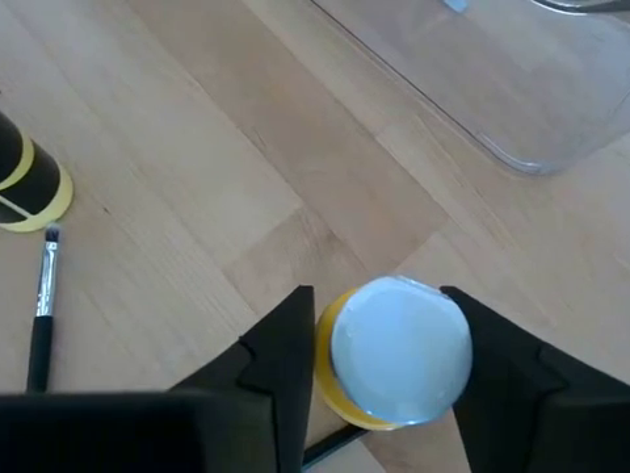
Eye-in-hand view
Between pixel column 293, row 255 and pixel column 271, row 451, what's closest to the camera? Answer in JSON. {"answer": "pixel column 271, row 451"}
How far is pixel column 29, row 363 located from the yellow bottle at column 398, row 355, in inches? Answer in JSON. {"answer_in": 6.0}
Find the distance between pixel column 180, row 158 and the camera. Give it in inches. Answer in JSON. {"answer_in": 7.7}
How distant is pixel column 104, row 179 from pixel column 242, row 107, in inches? Answer in JSON. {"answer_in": 2.7}
Depth to the yellow bottle at column 398, row 355, please. Give it in inches. Answer in JSON. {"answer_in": 3.0}
Measure pixel column 180, row 158 to pixel column 293, row 255, straight line. Give it in inches. Answer in JSON. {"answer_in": 2.7}
Give me the range from the camera to pixel column 5, row 22. Give it in inches. Answer in JSON. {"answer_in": 8.4}
closer to camera: pixel column 104, row 179 or pixel column 29, row 363? Answer in JSON. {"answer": "pixel column 29, row 363"}
